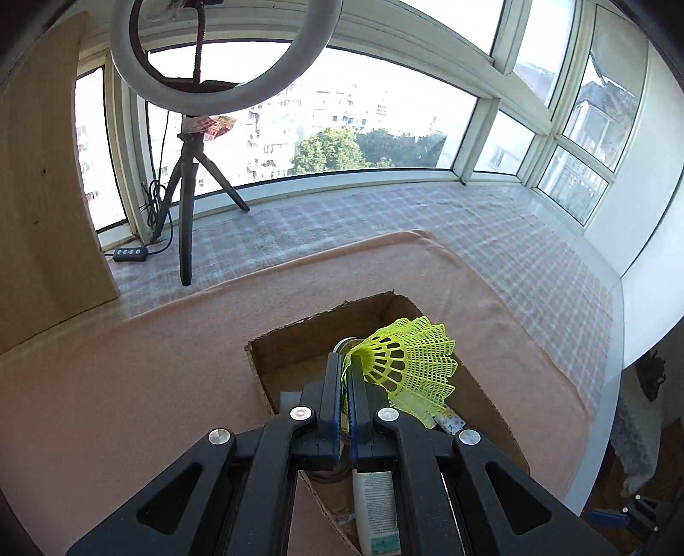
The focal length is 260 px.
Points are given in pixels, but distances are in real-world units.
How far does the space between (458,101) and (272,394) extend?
2.711 ft

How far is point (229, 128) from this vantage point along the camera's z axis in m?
0.269

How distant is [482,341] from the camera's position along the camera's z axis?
0.329 meters

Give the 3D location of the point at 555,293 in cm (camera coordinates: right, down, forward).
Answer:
(49.4, 0.4, 46.7)

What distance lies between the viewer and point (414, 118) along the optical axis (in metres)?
0.550

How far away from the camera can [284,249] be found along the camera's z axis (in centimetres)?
38.5

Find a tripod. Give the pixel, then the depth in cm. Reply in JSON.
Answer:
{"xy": [188, 214], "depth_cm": 28.2}

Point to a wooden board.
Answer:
(39,214)

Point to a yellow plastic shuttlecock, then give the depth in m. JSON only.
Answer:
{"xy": [411, 364], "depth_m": 0.128}

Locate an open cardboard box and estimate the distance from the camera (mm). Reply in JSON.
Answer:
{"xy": [274, 355], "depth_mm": 238}

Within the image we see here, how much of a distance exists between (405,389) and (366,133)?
57.0cm

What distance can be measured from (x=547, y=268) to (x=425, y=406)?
650 mm

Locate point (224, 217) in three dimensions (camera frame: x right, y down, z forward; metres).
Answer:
(-0.210, -0.132, 0.417)

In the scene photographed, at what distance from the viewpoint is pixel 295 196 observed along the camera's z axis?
1.627 feet

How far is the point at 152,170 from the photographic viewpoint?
29.8 centimetres

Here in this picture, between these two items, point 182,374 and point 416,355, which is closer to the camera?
point 416,355

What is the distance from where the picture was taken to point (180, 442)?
183 millimetres

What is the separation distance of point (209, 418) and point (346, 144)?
0.563m

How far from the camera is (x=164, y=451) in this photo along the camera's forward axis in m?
0.172

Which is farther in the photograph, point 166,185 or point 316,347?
point 166,185

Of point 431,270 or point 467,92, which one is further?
point 467,92
